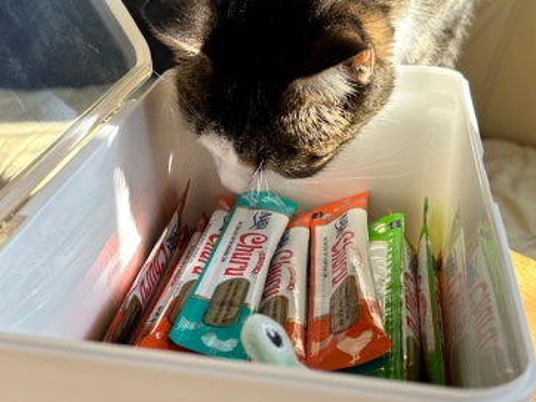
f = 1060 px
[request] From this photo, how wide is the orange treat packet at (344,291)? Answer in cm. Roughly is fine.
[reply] 4 centimeters
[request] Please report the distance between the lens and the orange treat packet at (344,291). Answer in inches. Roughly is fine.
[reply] 25 inches
